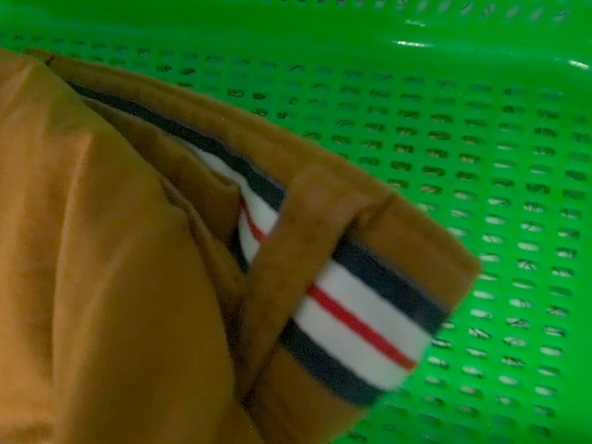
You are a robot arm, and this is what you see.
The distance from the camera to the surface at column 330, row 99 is nineteen centimetres.
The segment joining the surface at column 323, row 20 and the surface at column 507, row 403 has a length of fifteen centimetres.
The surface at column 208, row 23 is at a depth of nineteen centimetres.
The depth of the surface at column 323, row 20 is eighteen centimetres.
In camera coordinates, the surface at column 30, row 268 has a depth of eight centimetres.
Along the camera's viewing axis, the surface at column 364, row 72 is nineteen centimetres out.
